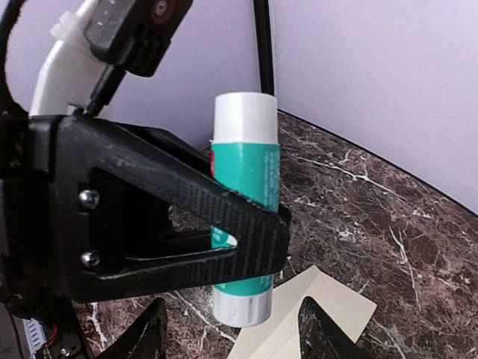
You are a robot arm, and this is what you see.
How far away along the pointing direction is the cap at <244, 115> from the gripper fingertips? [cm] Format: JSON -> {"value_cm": 1.5}
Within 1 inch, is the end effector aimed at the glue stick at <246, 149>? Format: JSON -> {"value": false}
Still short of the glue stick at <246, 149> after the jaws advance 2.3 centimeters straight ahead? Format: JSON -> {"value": false}
